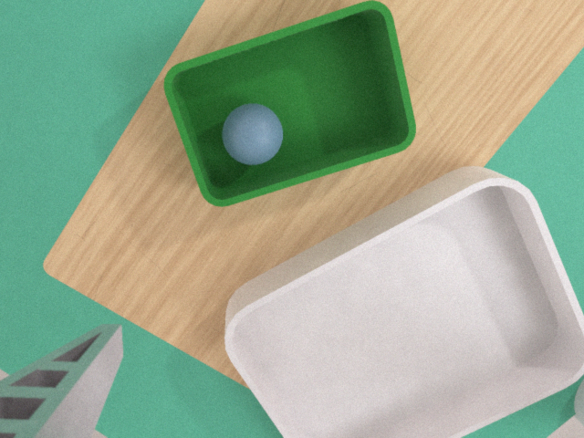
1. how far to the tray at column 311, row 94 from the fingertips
28.2 centimetres
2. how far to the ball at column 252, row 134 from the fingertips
23.7 centimetres
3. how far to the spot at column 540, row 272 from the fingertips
36.5 centimetres
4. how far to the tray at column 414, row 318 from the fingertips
33.9 centimetres
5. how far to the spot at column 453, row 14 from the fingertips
32.3 centimetres
